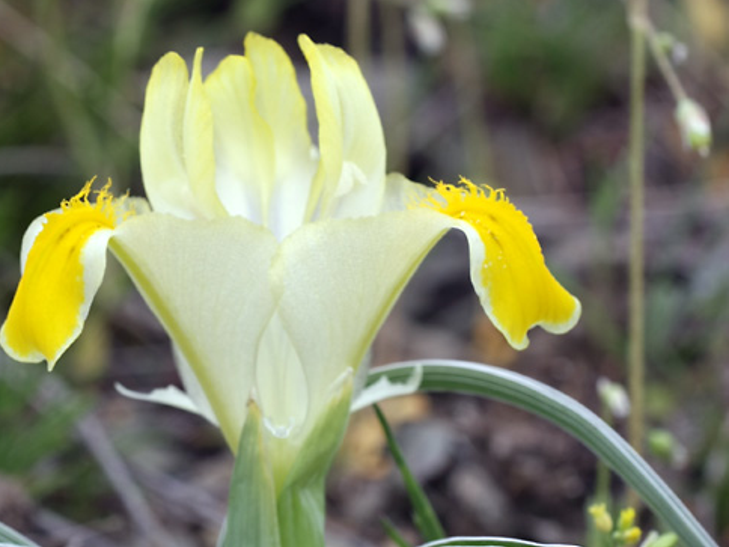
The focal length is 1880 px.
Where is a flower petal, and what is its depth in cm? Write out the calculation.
Location: (205, 300)
Edges: (169, 216), (238, 442)
Apparent size = √((238 - 169)² + (442 - 216)²) = 236 px
Real size ≈ 2.5 cm
Distance from the camera = focal length × real size / apparent size = 1880 × 2.5 / 236 = 19.9 cm
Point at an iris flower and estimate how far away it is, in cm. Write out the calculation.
Location: (271, 241)
Edges: (23, 246), (533, 237)
Apparent size = √((533 - 23)² + (246 - 237)²) = 510 px
Real size ≈ 5.4 cm
Distance from the camera = focal length × real size / apparent size = 1880 × 5.4 / 510 = 19.9 cm
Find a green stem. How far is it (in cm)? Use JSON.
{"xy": [637, 169], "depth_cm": 26.6}
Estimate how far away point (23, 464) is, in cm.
31.3
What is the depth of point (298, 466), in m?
0.205
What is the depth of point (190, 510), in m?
0.328
